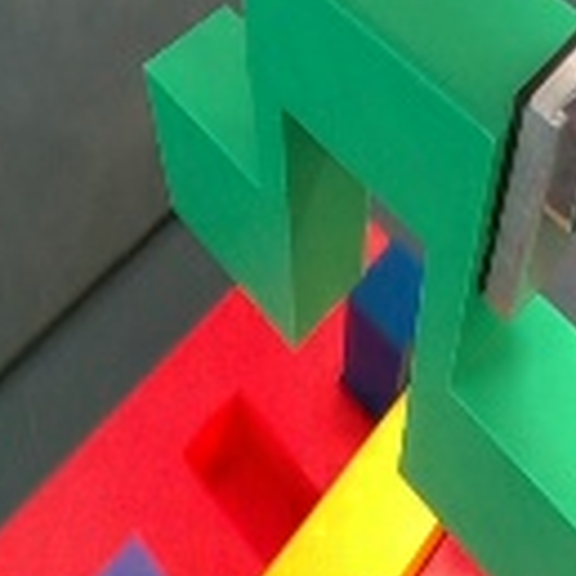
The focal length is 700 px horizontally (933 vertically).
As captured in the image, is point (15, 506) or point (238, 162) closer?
point (238, 162)

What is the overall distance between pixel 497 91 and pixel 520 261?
25 mm

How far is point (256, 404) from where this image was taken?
317 mm

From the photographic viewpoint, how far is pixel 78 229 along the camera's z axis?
1.325 feet

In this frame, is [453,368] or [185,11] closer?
[453,368]

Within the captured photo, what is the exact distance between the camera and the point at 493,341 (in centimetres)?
16.5

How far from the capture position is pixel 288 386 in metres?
0.321

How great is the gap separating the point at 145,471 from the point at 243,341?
6.3 centimetres

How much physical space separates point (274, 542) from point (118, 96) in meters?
0.211

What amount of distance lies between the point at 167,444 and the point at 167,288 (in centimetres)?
11.9

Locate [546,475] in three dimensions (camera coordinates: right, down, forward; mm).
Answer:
(56, 31, 147)

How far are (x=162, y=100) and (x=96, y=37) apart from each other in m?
0.210

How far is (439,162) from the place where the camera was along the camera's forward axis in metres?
0.126

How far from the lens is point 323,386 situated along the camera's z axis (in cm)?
32.1

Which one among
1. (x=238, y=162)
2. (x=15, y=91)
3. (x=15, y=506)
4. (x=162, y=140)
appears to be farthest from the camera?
(x=15, y=91)

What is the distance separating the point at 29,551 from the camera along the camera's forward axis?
11.48 inches

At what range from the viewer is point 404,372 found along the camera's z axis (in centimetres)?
27.9

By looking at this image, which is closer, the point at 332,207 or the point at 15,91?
the point at 332,207

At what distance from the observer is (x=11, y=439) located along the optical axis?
1.233ft

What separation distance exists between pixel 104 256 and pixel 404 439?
0.865ft

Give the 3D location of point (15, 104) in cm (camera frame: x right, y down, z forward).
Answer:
(-14.4, -7.3, 38.4)

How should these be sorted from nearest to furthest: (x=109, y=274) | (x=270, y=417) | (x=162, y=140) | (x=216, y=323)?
1. (x=162, y=140)
2. (x=270, y=417)
3. (x=216, y=323)
4. (x=109, y=274)

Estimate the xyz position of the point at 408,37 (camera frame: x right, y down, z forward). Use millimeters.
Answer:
(22, -34, 124)
